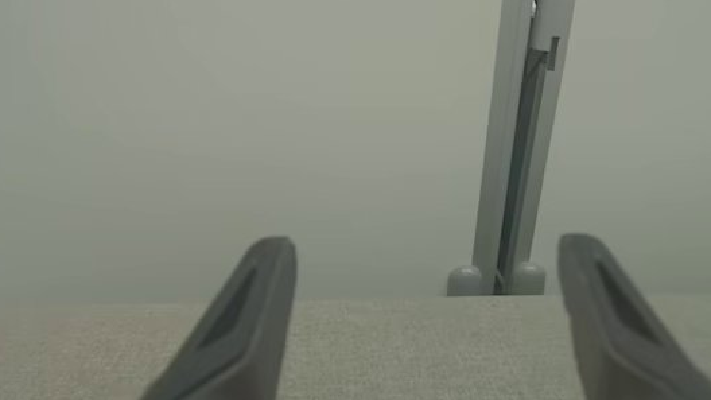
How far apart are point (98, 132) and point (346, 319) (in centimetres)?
39.6

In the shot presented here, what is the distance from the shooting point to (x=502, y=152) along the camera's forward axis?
0.715 m

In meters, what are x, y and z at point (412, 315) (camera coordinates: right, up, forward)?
(0.039, -0.078, 0.443)

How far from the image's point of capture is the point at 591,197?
74.2 centimetres

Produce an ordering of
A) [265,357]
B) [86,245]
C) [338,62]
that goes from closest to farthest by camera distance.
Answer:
1. [265,357]
2. [338,62]
3. [86,245]

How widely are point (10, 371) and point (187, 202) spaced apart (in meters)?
0.358

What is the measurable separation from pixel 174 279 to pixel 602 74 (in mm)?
528

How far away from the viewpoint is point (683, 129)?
70.3 centimetres

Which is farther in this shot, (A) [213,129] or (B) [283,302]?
(A) [213,129]

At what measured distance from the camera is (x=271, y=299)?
91 mm

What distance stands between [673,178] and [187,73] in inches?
21.50

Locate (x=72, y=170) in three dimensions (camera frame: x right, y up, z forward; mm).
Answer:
(-293, 31, 723)

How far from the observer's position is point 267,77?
0.677m

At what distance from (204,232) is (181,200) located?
44 mm

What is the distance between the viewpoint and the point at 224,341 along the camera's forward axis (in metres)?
0.084

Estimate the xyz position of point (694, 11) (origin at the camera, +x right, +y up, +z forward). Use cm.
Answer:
(35.3, 19.8, 65.1)

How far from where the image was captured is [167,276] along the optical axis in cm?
77.5

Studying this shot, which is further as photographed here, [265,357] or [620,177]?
[620,177]

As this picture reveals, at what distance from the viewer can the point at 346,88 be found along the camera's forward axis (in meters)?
0.680

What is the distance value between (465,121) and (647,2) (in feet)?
0.735

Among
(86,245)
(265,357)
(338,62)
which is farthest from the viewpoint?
(86,245)

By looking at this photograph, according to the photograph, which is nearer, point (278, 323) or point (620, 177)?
point (278, 323)

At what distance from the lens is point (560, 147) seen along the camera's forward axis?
720 millimetres
